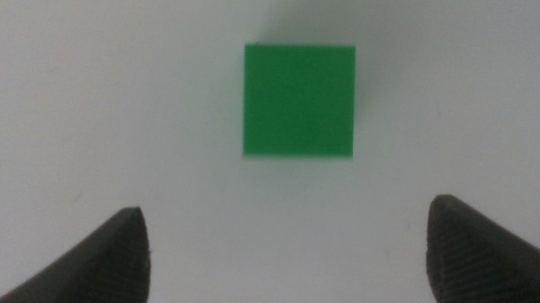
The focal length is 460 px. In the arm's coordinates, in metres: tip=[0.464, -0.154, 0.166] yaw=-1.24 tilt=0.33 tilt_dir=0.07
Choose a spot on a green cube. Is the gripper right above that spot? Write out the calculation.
Green cube: pixel (300, 75)
Going straight down, the gripper lands at: (264, 165)
Gap right in the image ~ 0.014 m
Gap up in the image ~ 0.046 m
Image right, in the arm's axes = (cos(yaw), sin(yaw)) = (cos(-1.24), sin(-1.24)) = (0.325, -0.946)
Image up, in the arm's axes = (-sin(yaw), cos(yaw)) = (0.946, 0.325)
Move = gap right * image right + gap up * image up = 0.014 * (0.325, -0.946) + 0.046 * (0.946, 0.325) = (0.048, 0.002) m
Goal = tip + move = (0.464, -0.154) + (0.048, 0.002) = (0.512, -0.152) m
Length of the move = sqrt(0.048**2 + 0.002**2) = 0.048 m
Lined up (within 0.02 m)? 0.048 >= 0.02, so no
